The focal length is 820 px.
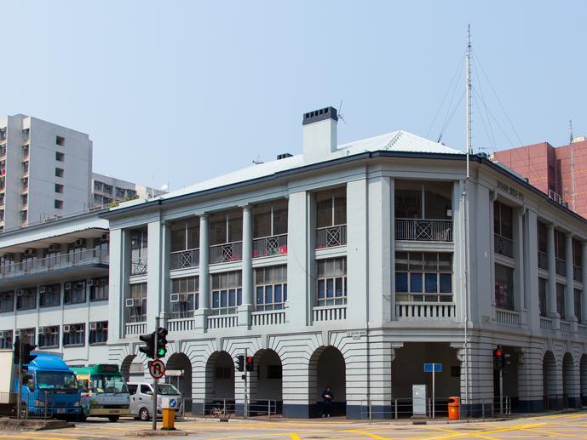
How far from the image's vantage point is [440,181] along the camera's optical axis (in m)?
38.4

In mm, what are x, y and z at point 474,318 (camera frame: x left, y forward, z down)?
(-8291, 37110, 4534)

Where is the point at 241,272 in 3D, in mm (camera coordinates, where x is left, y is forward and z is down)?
(2754, 43503, 2808)

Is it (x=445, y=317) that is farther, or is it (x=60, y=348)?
(x=60, y=348)

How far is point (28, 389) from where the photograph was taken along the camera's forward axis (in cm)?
3332

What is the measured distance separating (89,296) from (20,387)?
979 inches

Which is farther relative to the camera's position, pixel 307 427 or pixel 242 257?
pixel 242 257

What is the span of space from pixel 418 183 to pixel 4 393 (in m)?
20.2

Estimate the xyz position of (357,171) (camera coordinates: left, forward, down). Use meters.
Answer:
(-2.98, 38.03, -2.26)

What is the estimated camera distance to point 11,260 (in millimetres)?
62259

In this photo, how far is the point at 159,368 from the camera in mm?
26711

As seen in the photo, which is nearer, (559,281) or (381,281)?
(381,281)

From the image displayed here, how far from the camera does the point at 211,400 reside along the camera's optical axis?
4311 cm

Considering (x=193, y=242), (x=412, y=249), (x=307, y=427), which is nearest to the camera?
(x=307, y=427)

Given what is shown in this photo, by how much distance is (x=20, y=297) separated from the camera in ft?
198

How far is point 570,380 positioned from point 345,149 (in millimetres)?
20024

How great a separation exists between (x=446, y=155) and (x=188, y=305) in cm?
1737

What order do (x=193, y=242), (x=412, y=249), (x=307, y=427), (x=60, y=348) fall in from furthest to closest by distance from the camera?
(x=60, y=348), (x=193, y=242), (x=412, y=249), (x=307, y=427)

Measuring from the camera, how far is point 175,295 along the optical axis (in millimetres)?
46572

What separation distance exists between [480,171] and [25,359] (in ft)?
71.7

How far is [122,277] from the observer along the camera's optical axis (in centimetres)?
4927

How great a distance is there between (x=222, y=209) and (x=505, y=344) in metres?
16.5

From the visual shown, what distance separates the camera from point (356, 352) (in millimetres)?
36611
